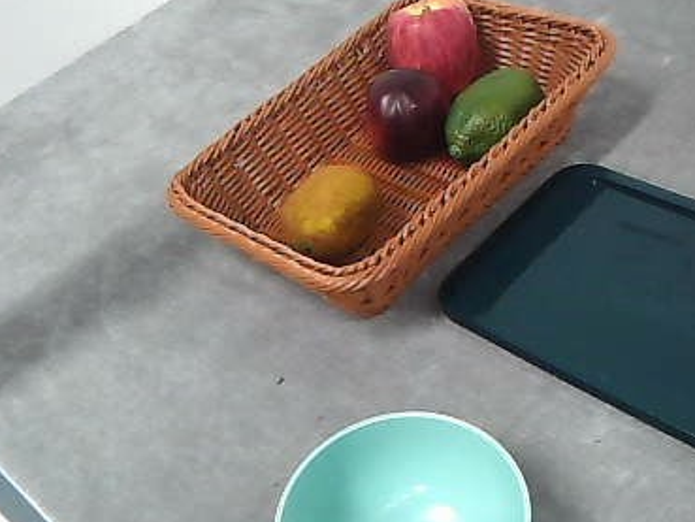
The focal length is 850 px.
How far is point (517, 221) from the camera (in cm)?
57.3
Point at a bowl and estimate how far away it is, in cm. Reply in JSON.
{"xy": [402, 485], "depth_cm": 44.1}
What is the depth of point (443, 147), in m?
0.617
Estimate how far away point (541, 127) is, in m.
0.547
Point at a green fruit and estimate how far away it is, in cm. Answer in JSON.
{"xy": [501, 95], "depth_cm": 57.1}
